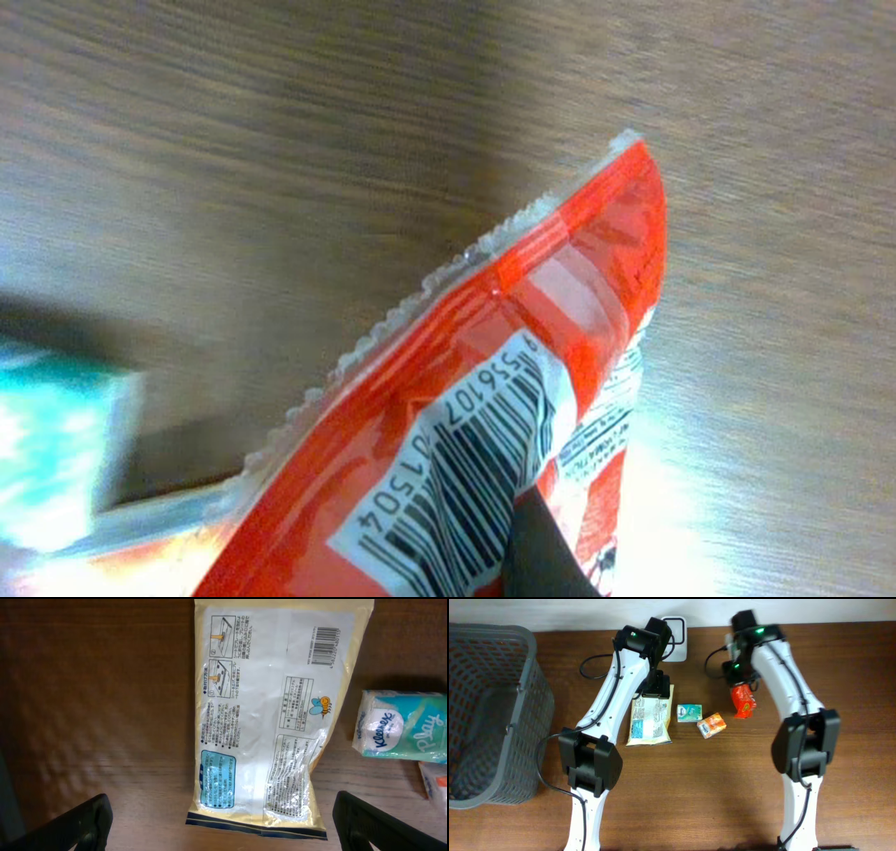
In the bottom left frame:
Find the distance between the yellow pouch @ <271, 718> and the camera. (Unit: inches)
7.2 in
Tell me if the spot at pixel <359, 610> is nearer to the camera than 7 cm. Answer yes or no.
No
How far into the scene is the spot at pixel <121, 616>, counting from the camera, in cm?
20.3 cm
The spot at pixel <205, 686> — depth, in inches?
7.5 in
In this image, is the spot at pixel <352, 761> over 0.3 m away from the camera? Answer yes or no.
No
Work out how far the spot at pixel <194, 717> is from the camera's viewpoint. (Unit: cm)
22.5 cm
